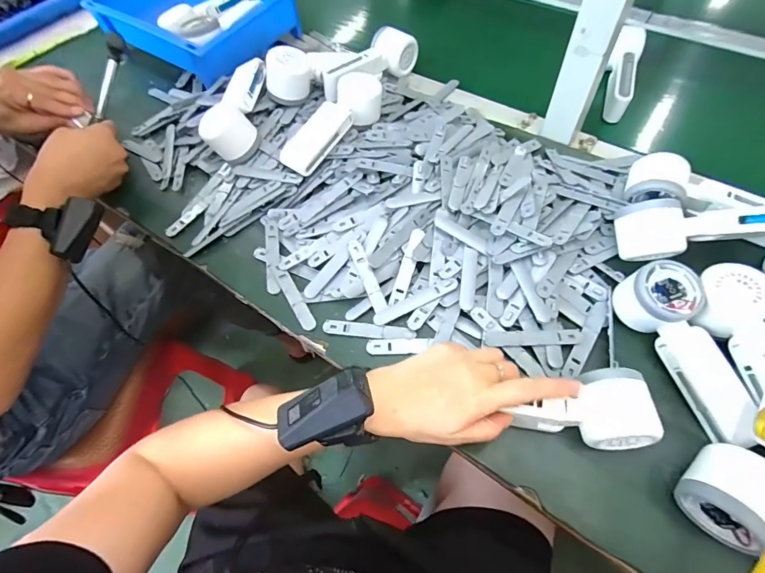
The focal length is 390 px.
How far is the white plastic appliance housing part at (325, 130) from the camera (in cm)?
50.2
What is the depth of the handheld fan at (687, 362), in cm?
35.1
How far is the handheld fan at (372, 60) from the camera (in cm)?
58.2
